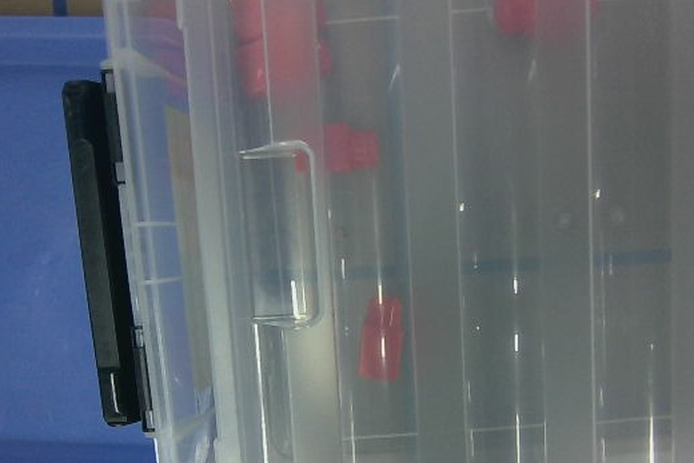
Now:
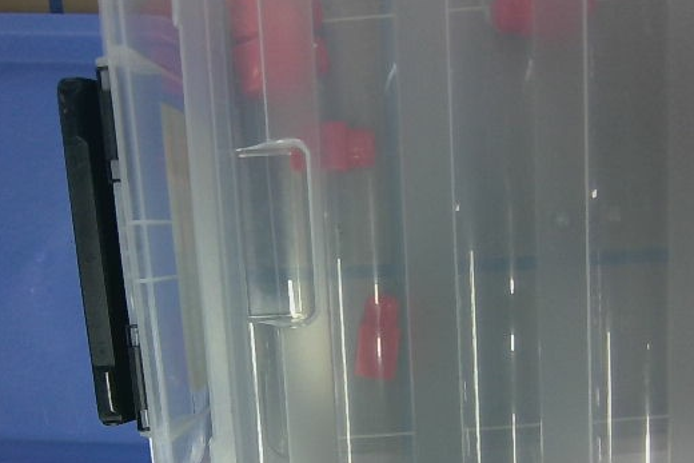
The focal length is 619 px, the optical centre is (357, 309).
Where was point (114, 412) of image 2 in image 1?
[118, 414]
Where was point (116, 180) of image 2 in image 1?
[121, 182]
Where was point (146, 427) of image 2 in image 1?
[150, 428]
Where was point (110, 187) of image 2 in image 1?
[115, 189]
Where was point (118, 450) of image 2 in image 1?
[122, 451]
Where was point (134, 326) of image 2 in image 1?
[139, 327]
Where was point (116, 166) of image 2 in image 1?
[121, 168]
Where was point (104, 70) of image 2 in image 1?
[109, 72]
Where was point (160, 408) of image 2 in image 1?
[165, 409]
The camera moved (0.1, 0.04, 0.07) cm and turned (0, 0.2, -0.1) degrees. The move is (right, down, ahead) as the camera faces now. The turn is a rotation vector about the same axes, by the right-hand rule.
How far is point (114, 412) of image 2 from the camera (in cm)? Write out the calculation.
Same point in image 1: (118, 414)
Lens distortion: small
Corrected for the turn = (118, 414) rotated by (0, -0.2, 0.1) degrees = (115, 414)
Parallax in y = 414 − 412 = 2 px, too small to triangulate
Depth ≈ 32.6 cm
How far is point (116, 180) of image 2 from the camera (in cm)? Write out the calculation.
Same point in image 1: (121, 182)
Lens distortion: small
Corrected for the turn = (121, 182) rotated by (0, -0.2, 0.1) degrees = (119, 181)
Parallax in x = 119 − 116 = 3 px, too small to triangulate
Depth ≈ 29.6 cm
